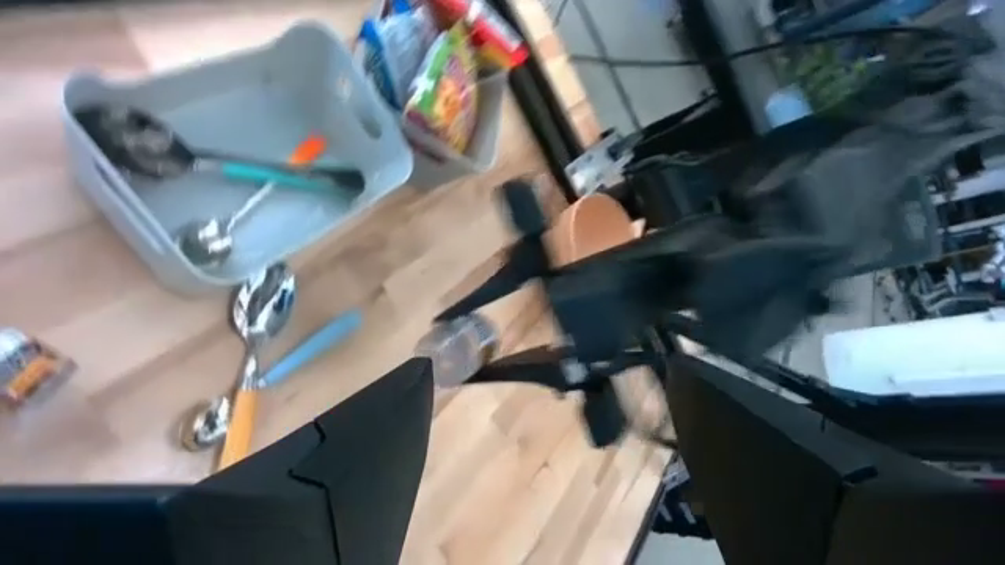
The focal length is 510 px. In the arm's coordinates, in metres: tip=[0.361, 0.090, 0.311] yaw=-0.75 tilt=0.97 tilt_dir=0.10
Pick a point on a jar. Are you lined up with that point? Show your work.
Jar: pixel (459, 346)
Spot straight below the gripper: (181, 428)
Offset right in the image ≈ 0.124 m
Offset up in the image ≈ 0.053 m
Image right, in the arm's axes = (cos(yaw), sin(yaw)) = (cos(-0.75), sin(-0.75)) = (0.732, -0.682)
Image up, in the arm's axes = (-sin(yaw), cos(yaw)) = (0.682, 0.732)
Move = offset right × image right + offset up × image up = 0.124 × (0.732, -0.682) + 0.053 × (0.682, 0.732) = (0.127, -0.046) m
Target = tip + move = (0.361, 0.090) + (0.127, -0.046) = (0.488, 0.044) m
Distance to move = √(0.127² + (-0.046)²) = 0.135 m
Lined up (within 0.02 m)? 0.135 ≥ 0.02, so no
